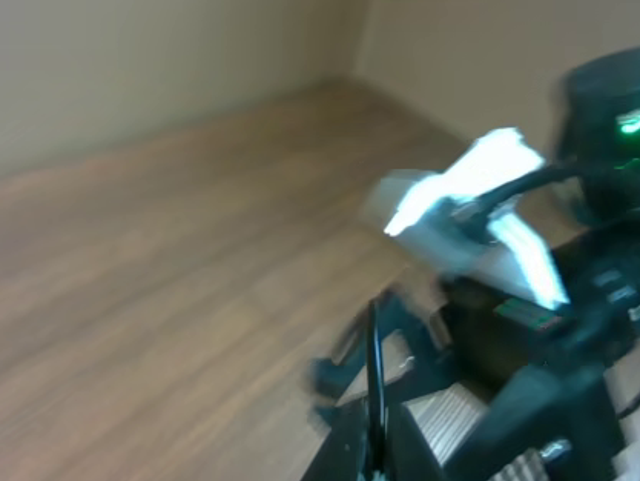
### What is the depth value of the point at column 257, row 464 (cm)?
Roughly 40.0 centimetres.

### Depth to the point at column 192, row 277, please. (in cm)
Somewhere near 53.4 centimetres.

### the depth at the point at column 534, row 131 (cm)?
I'd say 83.8 centimetres.

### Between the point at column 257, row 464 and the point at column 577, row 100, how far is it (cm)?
~35.0 centimetres

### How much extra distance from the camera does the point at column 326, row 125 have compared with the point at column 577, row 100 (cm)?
About 64.3 centimetres.

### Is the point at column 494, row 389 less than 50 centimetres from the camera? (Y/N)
Y

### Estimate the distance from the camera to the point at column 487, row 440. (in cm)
Close to 15.3 centimetres.

